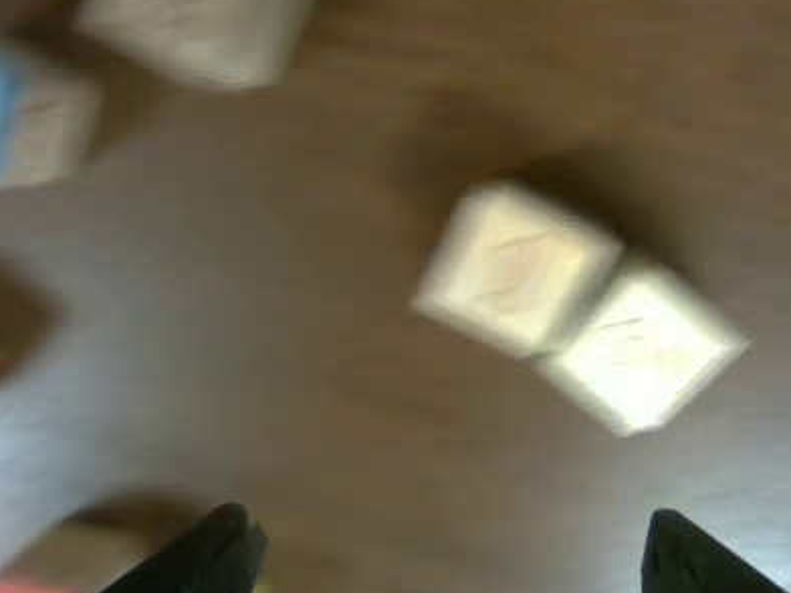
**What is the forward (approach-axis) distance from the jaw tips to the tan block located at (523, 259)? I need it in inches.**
2.7 inches.

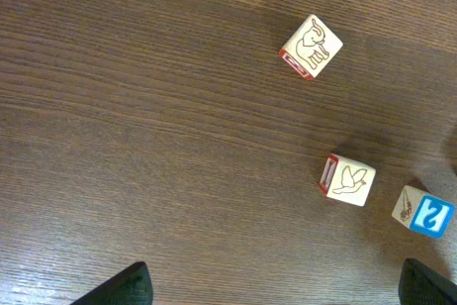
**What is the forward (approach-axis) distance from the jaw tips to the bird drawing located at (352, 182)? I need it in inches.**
5.4 inches.

